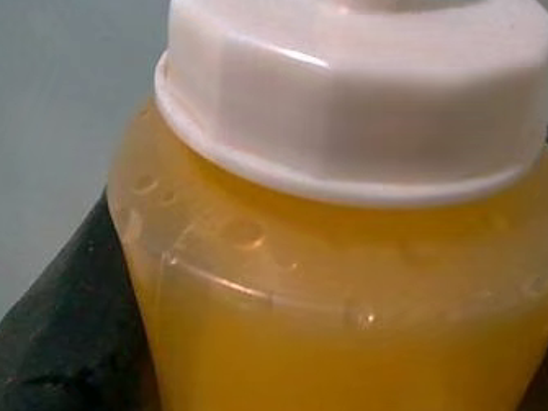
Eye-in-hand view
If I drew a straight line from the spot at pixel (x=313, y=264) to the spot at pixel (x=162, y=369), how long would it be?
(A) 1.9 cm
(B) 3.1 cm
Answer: (A) 1.9 cm
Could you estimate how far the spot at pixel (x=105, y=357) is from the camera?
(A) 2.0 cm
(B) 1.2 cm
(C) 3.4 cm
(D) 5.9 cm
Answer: (D) 5.9 cm
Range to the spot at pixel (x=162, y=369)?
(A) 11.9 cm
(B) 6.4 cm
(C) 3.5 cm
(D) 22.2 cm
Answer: (B) 6.4 cm
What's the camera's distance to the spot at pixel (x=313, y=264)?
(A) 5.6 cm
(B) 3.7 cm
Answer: (A) 5.6 cm
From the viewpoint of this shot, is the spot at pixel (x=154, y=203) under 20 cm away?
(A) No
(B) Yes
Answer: (B) Yes
